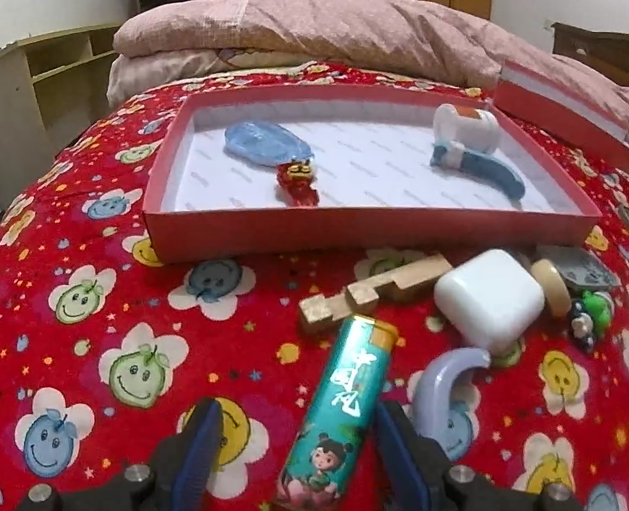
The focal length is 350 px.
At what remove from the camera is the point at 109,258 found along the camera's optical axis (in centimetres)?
16.4

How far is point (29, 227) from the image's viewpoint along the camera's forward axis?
18.4cm

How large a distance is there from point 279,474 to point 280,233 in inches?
3.99

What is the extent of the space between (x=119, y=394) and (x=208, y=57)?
75.6 cm

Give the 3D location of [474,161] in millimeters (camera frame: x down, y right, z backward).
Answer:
(-74, 118, -233)

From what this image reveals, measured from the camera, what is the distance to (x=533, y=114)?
1.342 feet

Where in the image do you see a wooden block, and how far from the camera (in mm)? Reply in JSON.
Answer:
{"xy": [367, 293], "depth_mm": 144}

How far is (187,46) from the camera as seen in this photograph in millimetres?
644

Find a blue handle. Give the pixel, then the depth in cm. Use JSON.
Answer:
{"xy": [475, 157], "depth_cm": 23.2}

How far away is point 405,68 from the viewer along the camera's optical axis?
27.58 inches

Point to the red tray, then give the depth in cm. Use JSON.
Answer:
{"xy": [367, 225], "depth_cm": 15.9}

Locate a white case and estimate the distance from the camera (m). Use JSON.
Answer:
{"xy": [489, 307], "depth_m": 0.132}

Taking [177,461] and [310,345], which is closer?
[177,461]

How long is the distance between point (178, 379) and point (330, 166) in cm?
16.6

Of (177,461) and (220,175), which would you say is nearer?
(177,461)

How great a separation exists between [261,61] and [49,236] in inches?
25.77

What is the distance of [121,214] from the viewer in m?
0.191

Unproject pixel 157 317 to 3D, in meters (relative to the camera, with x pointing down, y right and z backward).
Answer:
(0.026, -0.071, -0.142)

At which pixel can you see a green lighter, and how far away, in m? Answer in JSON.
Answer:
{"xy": [339, 417], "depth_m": 0.108}

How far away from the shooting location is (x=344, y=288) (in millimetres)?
158

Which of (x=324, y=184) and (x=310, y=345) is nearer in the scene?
(x=310, y=345)

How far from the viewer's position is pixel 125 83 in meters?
0.651
